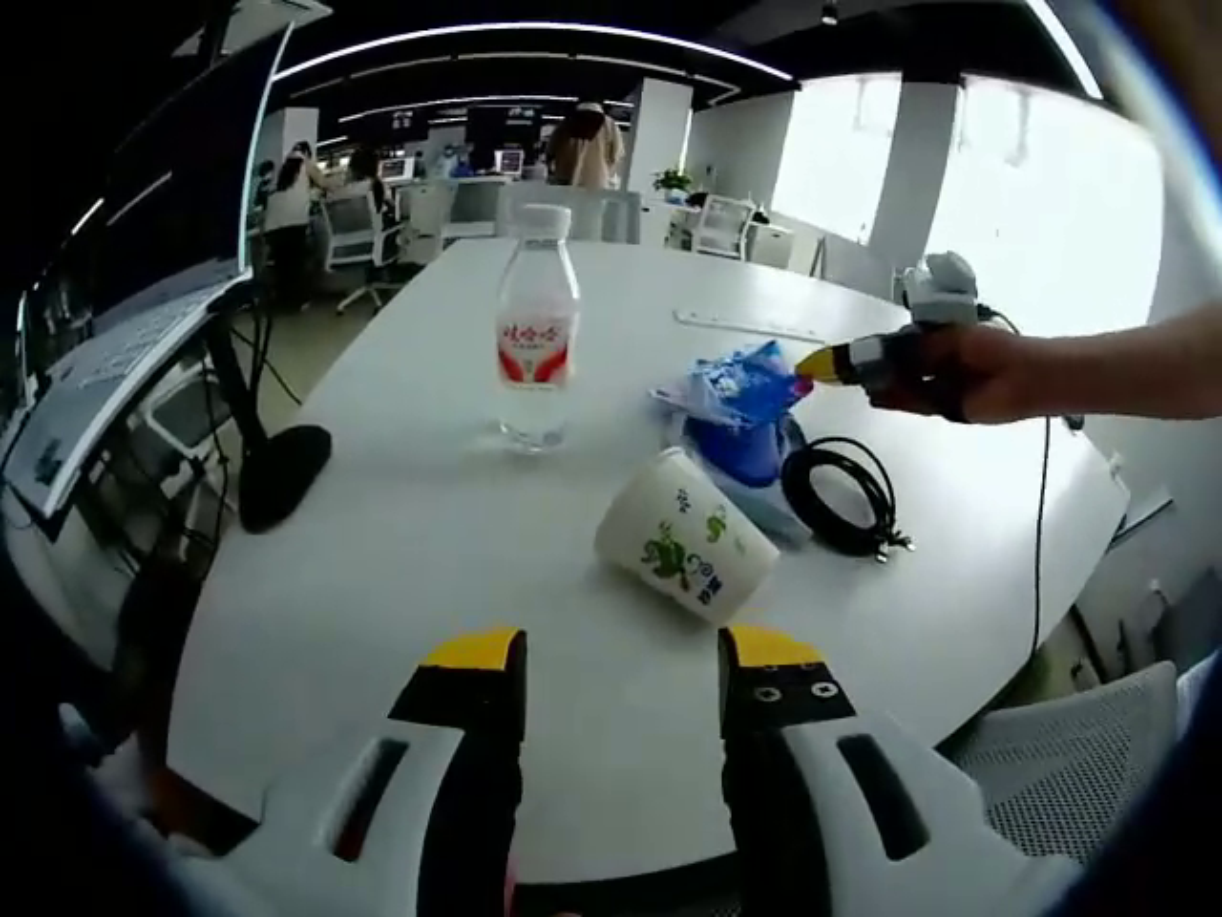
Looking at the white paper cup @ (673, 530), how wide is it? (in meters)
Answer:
Approx. 0.058 meters
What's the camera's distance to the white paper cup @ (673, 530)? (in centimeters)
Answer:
Approx. 18.9 centimeters
